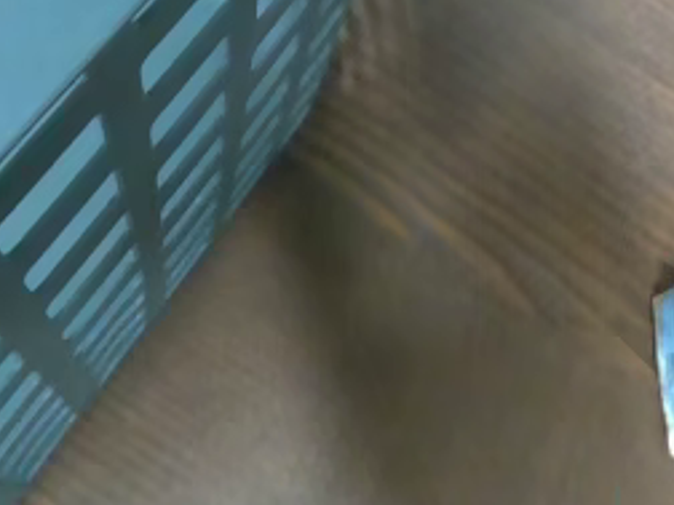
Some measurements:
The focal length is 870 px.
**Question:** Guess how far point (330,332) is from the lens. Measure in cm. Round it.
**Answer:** 36

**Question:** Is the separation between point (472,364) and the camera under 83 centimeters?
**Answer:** Yep.

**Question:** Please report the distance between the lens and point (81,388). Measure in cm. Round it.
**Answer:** 29

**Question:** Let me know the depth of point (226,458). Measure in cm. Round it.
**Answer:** 34

